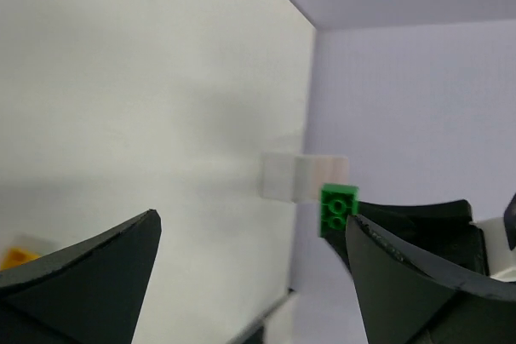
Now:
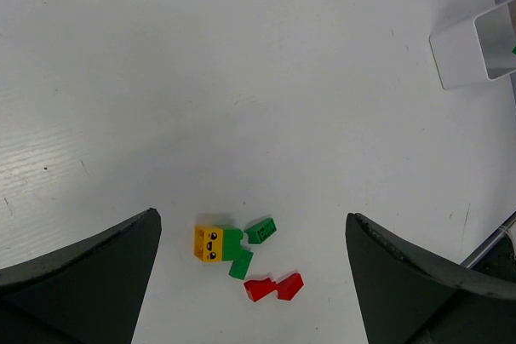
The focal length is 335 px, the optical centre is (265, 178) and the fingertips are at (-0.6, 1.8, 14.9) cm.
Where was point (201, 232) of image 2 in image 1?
[18, 256]
